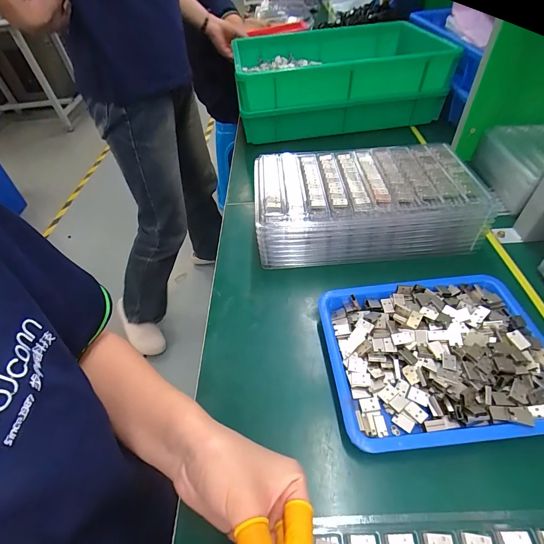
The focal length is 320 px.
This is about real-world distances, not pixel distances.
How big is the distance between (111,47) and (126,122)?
0.143m

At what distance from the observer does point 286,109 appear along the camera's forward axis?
2.101 ft

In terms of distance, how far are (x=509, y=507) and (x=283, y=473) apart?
192 millimetres

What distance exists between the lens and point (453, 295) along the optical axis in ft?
1.182

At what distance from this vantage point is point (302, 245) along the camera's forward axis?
16.50 inches

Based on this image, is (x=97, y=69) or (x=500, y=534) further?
(x=97, y=69)

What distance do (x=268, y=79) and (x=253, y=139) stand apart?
0.121 m

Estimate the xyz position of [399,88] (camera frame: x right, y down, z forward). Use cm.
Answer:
(26.7, -38.5, 66.9)

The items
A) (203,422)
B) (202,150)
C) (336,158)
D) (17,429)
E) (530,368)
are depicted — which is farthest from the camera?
(202,150)

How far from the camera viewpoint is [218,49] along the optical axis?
100.8 centimetres

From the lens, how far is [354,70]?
594mm

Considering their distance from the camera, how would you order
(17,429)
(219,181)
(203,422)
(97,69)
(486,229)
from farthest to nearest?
1. (219,181)
2. (97,69)
3. (486,229)
4. (203,422)
5. (17,429)

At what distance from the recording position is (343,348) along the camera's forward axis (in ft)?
1.111

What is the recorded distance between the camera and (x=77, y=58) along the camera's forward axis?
0.691m

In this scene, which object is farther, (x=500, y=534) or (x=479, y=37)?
(x=479, y=37)

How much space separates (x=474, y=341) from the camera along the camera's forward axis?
0.311m

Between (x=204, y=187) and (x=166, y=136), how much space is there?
1.077ft

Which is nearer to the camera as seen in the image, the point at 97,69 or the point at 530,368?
the point at 530,368

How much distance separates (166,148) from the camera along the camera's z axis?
0.871m

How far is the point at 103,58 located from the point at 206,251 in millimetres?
874

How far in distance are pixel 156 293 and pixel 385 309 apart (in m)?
0.999

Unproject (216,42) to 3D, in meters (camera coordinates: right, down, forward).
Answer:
(-0.171, -0.712, 0.989)

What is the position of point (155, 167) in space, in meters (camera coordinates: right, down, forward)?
(-0.313, -0.282, 0.860)
